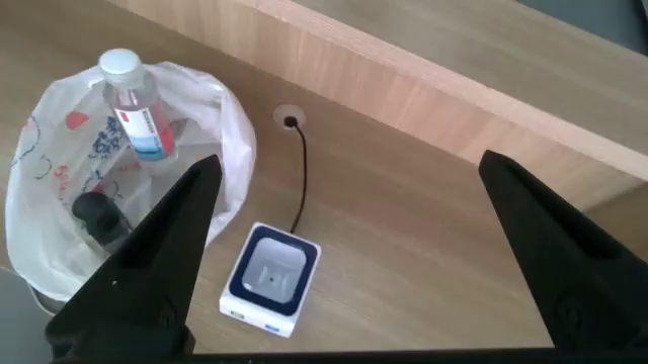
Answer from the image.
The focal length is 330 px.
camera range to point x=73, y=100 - 406 mm
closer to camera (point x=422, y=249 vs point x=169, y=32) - point x=422, y=249
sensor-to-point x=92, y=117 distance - 420 mm
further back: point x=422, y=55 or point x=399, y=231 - point x=399, y=231
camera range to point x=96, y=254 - 365 mm
